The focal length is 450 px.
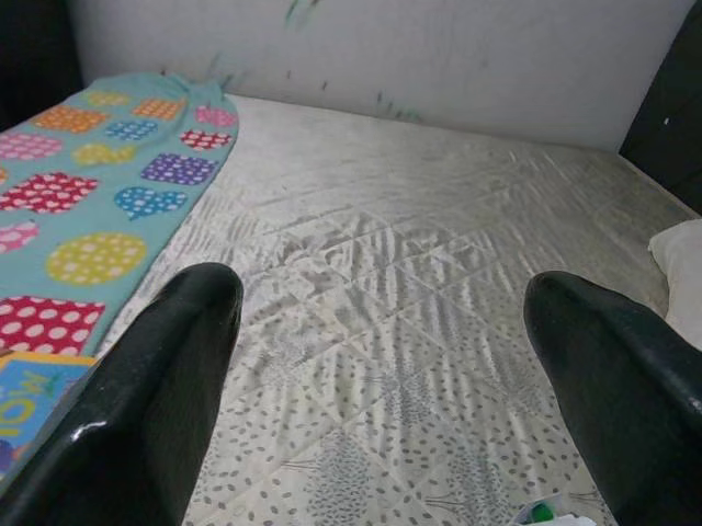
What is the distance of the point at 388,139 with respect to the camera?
130.0cm

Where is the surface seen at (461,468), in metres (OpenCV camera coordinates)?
(0.115, 0.219, 0.466)

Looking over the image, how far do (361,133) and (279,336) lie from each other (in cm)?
87.8

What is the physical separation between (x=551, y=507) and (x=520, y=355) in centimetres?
22.4

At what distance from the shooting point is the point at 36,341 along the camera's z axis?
52.9 cm

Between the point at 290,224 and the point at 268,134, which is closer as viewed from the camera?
the point at 290,224

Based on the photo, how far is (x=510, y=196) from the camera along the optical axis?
1.091 meters

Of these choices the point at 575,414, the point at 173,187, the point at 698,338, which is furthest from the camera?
the point at 173,187

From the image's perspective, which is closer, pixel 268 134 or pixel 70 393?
pixel 70 393

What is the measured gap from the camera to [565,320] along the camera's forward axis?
0.085 metres

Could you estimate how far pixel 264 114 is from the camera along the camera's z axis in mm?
1318

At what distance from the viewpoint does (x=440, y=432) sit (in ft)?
1.641

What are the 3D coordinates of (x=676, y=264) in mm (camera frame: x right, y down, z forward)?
(583, 4, 788)

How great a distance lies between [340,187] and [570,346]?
924 millimetres

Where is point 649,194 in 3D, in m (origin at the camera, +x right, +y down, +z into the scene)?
(0.843, -0.192, 1.240)

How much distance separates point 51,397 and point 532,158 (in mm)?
1329

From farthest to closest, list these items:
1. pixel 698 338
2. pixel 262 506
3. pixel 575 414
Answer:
1. pixel 698 338
2. pixel 262 506
3. pixel 575 414

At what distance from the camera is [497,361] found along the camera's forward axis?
0.607 meters

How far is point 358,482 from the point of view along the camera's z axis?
0.440 m

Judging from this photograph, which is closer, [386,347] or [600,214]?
[386,347]

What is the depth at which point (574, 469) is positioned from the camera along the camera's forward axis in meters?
0.483

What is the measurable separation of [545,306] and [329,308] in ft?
1.851

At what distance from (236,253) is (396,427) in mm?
390
